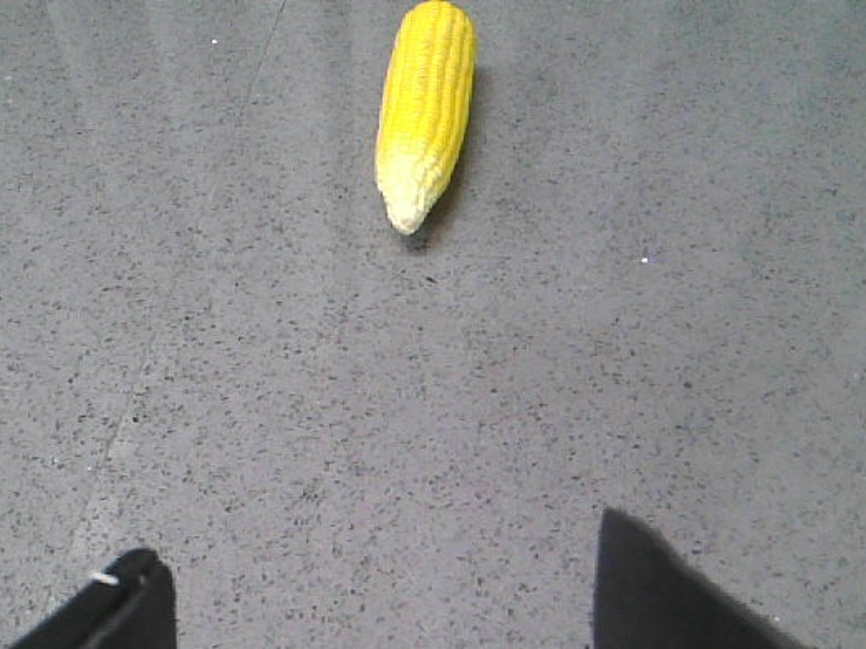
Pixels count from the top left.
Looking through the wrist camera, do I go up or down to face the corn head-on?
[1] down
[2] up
[2]
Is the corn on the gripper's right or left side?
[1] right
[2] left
[1]
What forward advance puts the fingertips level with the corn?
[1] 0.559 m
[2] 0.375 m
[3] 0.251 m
[2]
